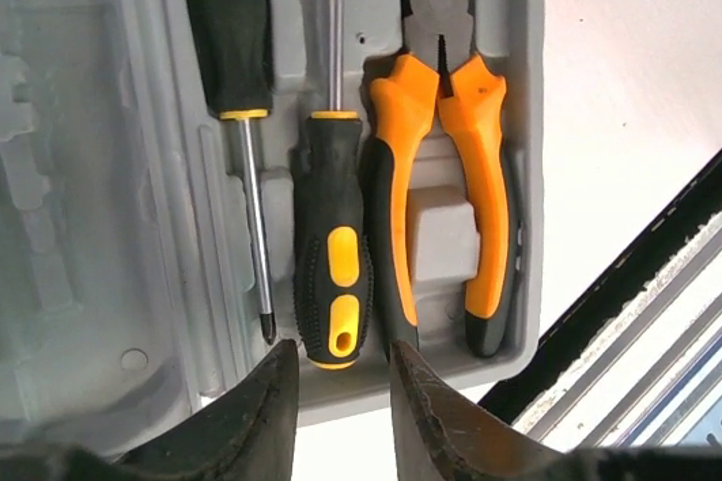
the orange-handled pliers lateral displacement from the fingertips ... Right: 4 centimeters.
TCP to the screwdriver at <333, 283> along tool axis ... 3 centimeters.
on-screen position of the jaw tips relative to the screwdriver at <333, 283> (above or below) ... Below.
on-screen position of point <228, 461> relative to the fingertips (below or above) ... Below.
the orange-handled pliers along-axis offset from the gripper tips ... 8 centimeters.
